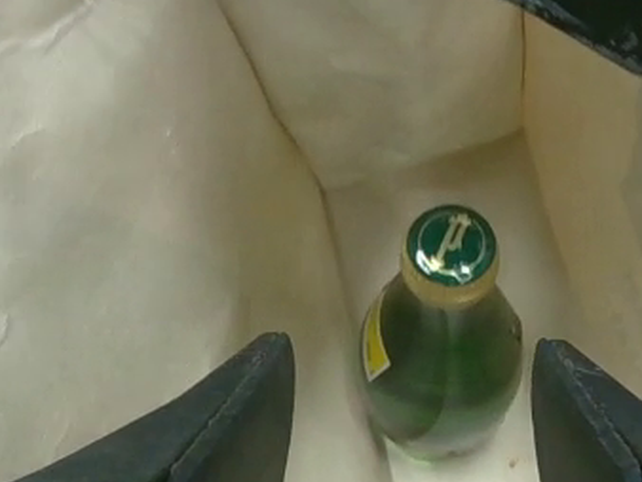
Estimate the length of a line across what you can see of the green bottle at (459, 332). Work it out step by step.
Actual size ≈ 5.7 cm
Edge pixels: (363, 332), (521, 332)
Apparent size = 521 - 363 = 158 px
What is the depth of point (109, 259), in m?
0.25
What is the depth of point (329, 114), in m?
0.34
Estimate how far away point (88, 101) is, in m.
0.23
